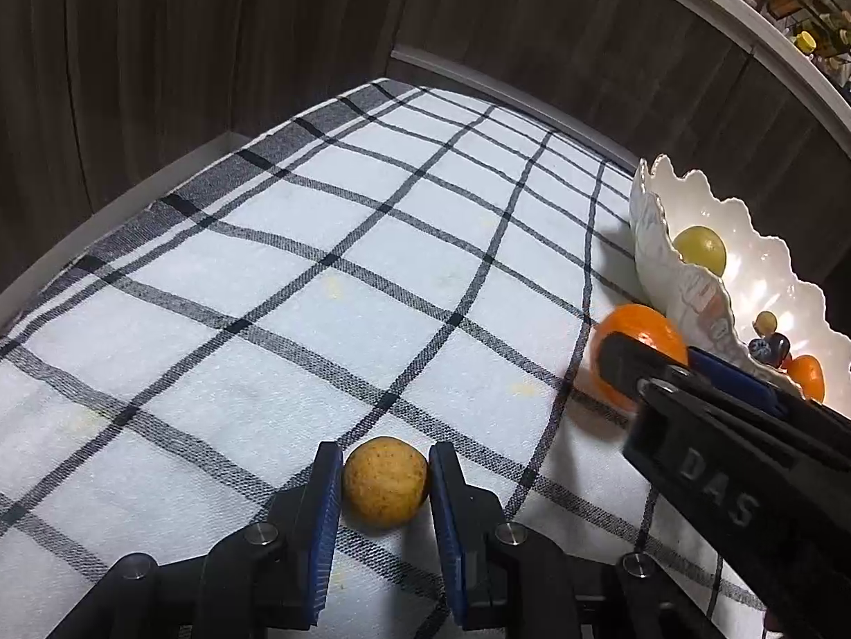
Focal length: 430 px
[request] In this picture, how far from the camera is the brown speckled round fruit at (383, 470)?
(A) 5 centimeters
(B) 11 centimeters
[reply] B
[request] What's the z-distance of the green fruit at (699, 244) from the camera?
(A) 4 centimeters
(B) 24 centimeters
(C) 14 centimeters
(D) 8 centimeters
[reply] B
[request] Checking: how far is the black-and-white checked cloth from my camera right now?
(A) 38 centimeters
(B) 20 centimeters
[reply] B
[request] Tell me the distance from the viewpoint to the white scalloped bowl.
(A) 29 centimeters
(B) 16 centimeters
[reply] B
